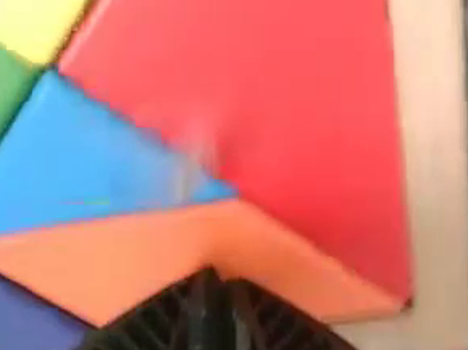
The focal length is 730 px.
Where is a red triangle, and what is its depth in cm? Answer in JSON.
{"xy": [234, 37], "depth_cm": 11.0}
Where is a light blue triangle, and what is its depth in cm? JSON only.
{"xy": [68, 162], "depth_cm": 11.9}
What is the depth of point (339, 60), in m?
0.112
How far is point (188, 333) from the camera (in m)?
0.114
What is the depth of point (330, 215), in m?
0.124
